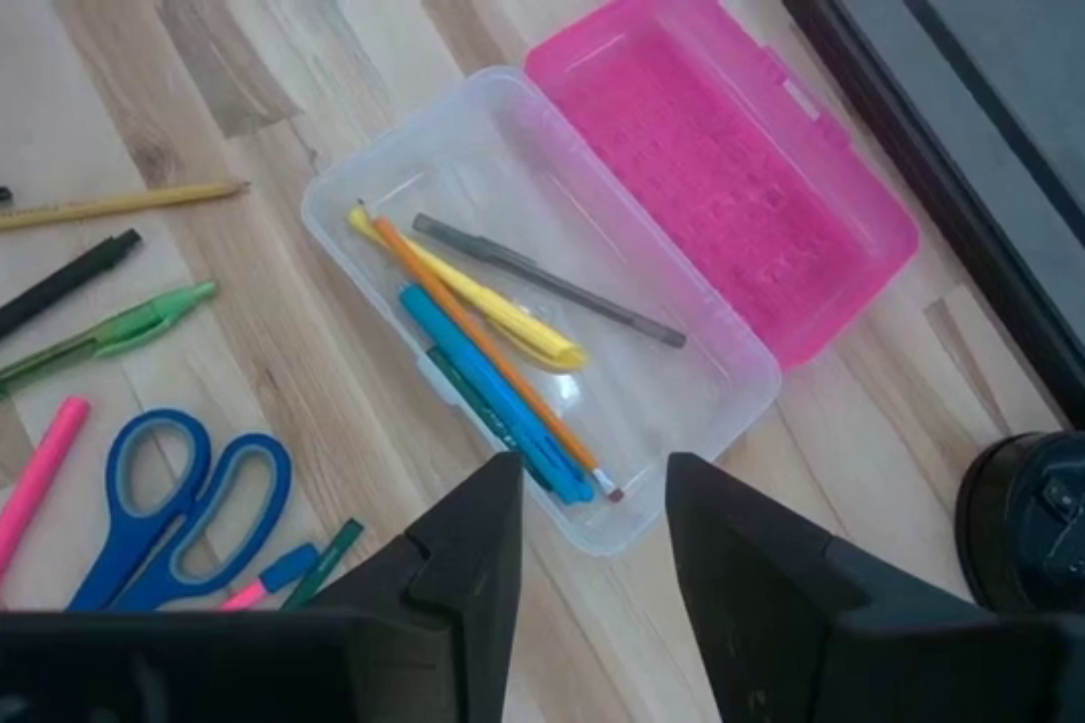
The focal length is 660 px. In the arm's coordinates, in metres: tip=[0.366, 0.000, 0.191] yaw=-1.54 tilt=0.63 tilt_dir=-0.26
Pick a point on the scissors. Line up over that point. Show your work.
Scissors: pixel (159, 585)
Going straight down, the gripper lands at: (468, 510)
Error right in the picture ≈ -0.127 m
Error up in the picture ≈ -0.031 m
Picture right, in the arm's axes = (cos(yaw), sin(yaw)) = (cos(-1.54), sin(-1.54)) = (0.031, -1.000)
Picture up, in the arm's axes = (-sin(yaw), cos(yaw)) = (1.000, 0.031)
Move = error right * picture right + error up * picture up = -0.127 * (0.031, -1.000) + (-0.031) * (1.000, 0.031) = (-0.035, 0.126) m
Goal = tip + move = (0.366, 0.000) + (-0.035, 0.126) = (0.331, 0.126) m
Length of the move = sqrt((-0.035)^2 + 0.126^2) = 0.131 m
Lined up already (within 0.02 m)? 0.131 >= 0.02, so no
